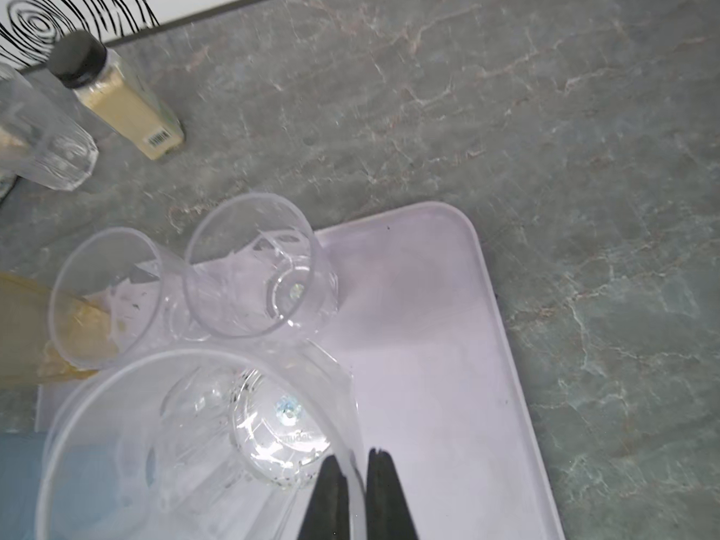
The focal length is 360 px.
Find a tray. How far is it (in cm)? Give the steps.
Location: (414, 335)
Edge pixels: (363, 434), (521, 388)
Apparent size = sqrt((521 - 363)^2 + (434 - 388)^2) = 165 px
Real size ≈ 11.0 cm
Distance = focal length * real size / apparent size = 360 * 11.0 / 165 = 24.0 cm
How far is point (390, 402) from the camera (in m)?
0.256
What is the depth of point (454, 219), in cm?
27.9
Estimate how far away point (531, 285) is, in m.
0.259
